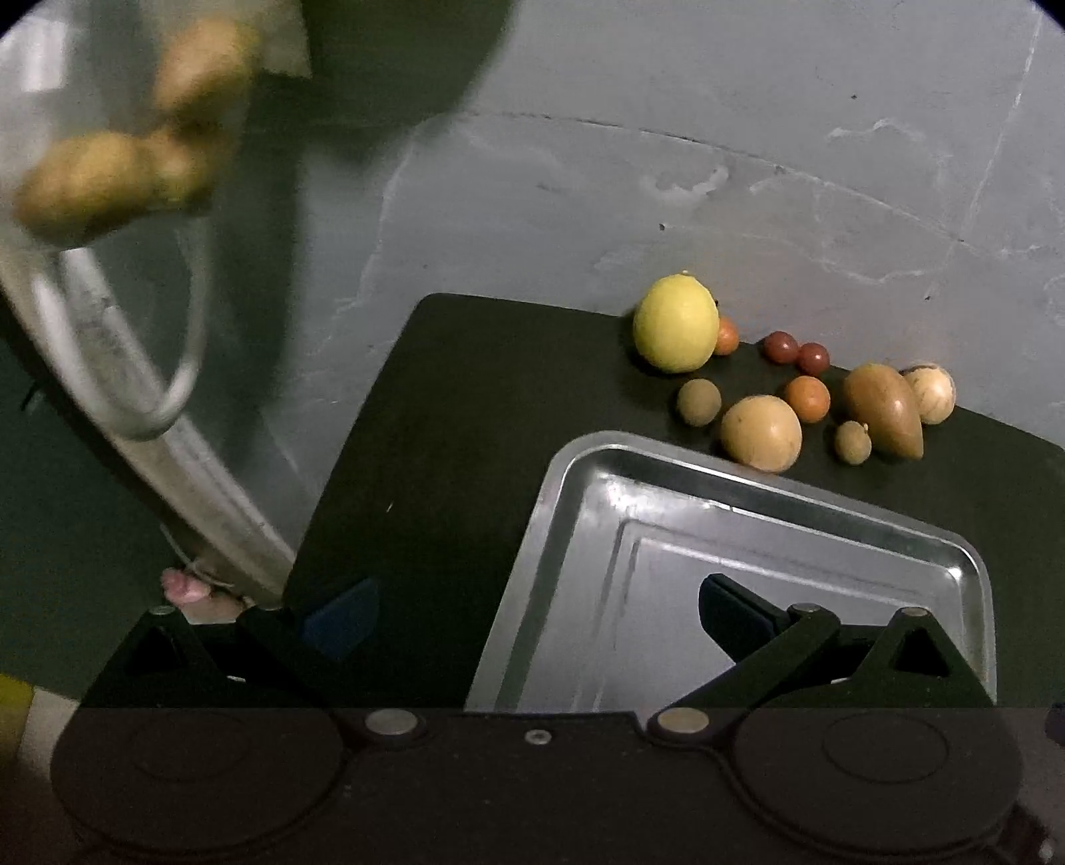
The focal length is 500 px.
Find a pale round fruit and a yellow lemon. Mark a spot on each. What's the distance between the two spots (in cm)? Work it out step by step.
Pale round fruit: at (932, 393), depth ≈ 29.4 cm
Yellow lemon: at (676, 325), depth ≈ 28.3 cm
Gap across the image ≈ 22.2 cm
Depth gap = 29.4 − 28.3 = 1.1 cm
Distance = √(gap across the image² + depth gap²) = √(22.2² + 1.1²) = 22.2 cm
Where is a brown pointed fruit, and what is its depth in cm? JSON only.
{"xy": [885, 410], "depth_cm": 27.2}
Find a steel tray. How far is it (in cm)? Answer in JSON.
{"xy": [665, 458], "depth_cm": 26.5}
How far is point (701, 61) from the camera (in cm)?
19.1
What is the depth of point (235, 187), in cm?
25.6
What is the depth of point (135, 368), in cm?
30.7
